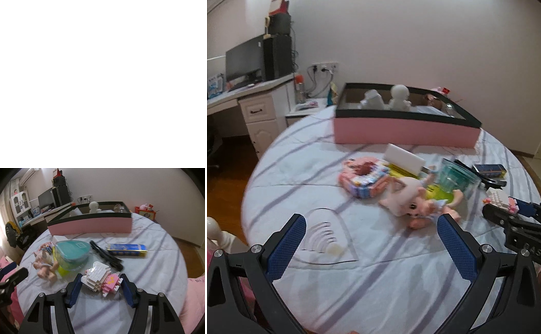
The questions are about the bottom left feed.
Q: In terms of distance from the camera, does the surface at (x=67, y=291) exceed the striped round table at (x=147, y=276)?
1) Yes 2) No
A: 2) No
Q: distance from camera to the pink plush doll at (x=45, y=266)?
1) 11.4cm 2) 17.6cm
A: 1) 11.4cm
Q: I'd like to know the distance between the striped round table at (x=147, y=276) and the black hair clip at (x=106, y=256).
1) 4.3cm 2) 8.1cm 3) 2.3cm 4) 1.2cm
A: 2) 8.1cm
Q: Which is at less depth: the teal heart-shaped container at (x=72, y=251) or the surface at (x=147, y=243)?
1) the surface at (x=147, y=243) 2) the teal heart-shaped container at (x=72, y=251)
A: 2) the teal heart-shaped container at (x=72, y=251)
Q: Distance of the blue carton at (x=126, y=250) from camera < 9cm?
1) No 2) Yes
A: 1) No
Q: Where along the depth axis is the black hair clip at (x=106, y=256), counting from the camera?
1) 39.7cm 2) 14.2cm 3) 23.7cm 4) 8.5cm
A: 2) 14.2cm
